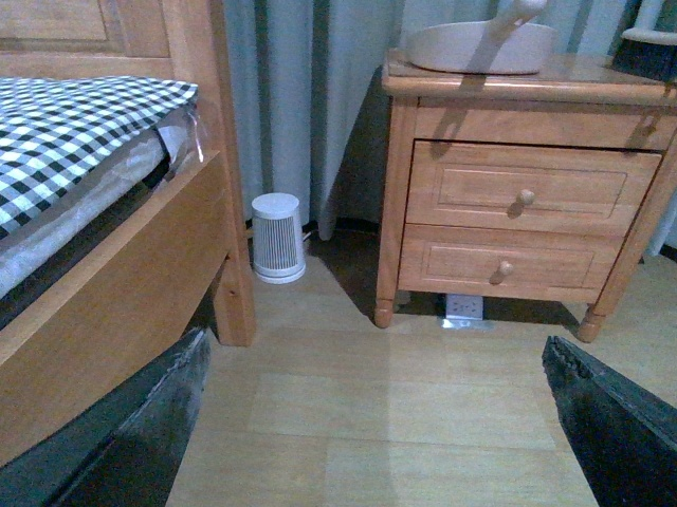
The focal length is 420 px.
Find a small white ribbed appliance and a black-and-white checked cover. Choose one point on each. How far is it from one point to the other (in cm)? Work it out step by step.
Small white ribbed appliance: at (278, 238), depth ≈ 91.4 cm
Black-and-white checked cover: at (59, 126), depth ≈ 34.9 cm
Gap across the image ≈ 12.4 cm
Depth gap = 91.4 - 34.9 = 56.5 cm
Distance = √(gap across the image² + depth gap²) = √(12.4² + 56.5²) = 57.8 cm
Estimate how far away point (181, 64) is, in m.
0.536
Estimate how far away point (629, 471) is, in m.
0.074
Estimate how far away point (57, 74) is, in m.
0.553
